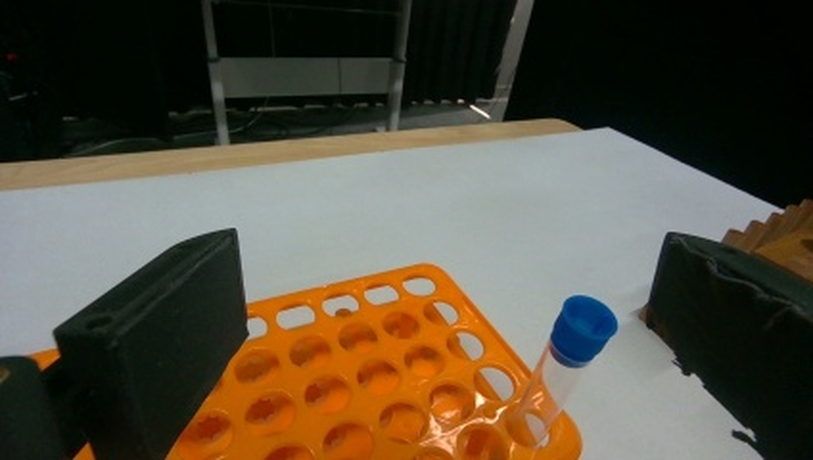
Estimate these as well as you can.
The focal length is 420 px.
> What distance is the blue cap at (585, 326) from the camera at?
12.5 cm.
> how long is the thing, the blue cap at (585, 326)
2.0 cm.
